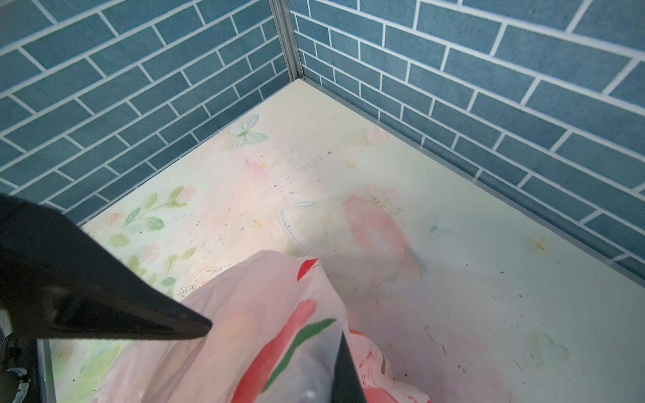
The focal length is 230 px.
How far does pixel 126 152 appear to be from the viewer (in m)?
0.524

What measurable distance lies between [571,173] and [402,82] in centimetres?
29.0

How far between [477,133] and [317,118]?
33.9 centimetres

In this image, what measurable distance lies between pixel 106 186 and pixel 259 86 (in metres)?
0.444

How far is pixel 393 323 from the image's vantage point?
324mm

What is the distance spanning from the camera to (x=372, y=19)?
15.65 inches

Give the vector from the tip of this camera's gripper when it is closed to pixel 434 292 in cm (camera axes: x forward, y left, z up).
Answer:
(24.1, -15.9, -6.3)

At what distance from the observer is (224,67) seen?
1.846 feet

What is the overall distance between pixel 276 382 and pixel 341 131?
50.2 cm

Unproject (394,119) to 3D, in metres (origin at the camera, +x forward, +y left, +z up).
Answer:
(0.509, -0.151, 0.189)

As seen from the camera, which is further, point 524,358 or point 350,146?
point 350,146

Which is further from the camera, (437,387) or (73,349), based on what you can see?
(73,349)

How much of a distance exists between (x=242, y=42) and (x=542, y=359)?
78.6 cm

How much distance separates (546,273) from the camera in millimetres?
327

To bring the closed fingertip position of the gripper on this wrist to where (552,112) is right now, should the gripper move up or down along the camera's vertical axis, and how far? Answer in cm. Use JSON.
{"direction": "up", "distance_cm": 16.6}

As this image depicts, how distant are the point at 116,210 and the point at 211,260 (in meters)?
0.283

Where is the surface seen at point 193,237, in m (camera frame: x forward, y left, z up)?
(0.439, 0.260, -0.050)

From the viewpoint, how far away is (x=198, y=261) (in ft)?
1.356

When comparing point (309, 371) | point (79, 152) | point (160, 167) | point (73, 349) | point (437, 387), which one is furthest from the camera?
point (160, 167)

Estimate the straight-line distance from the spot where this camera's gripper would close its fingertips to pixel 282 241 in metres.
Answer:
0.325

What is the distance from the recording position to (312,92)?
0.607 m

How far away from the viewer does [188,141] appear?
1.979ft

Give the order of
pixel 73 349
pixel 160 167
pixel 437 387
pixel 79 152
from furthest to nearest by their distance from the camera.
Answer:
pixel 160 167 > pixel 79 152 > pixel 73 349 > pixel 437 387

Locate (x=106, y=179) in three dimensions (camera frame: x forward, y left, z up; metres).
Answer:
(0.527, 0.514, 0.067)

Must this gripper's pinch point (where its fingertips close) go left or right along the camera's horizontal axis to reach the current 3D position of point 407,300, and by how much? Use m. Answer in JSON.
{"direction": "right", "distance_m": 0.119}

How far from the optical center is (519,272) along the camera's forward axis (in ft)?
1.093
